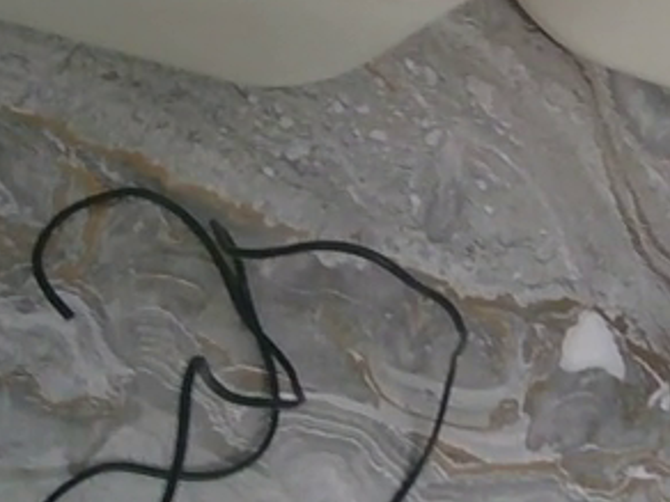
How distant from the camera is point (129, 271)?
7.90 inches

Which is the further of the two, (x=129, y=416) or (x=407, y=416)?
(x=407, y=416)

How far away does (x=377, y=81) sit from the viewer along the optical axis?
0.23m

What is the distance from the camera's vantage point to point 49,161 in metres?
0.20

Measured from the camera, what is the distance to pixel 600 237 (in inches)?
9.83

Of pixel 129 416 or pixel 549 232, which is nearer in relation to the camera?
pixel 129 416

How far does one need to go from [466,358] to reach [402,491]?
0.04 meters

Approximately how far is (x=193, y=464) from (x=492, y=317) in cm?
8.3

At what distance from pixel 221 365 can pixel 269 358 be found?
0.035 ft

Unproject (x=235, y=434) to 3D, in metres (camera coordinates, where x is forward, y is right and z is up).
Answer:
(0.203, -0.022, -0.040)

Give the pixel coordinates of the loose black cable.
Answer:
[271,356]

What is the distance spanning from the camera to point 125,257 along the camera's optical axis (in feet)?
0.66

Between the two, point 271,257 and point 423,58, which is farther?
point 423,58

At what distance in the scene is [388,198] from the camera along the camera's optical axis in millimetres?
227

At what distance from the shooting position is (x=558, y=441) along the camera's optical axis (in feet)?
0.77

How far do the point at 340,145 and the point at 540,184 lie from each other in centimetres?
5.9

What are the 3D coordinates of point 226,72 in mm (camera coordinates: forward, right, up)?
(196, -23, 39)

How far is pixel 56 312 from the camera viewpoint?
0.637ft
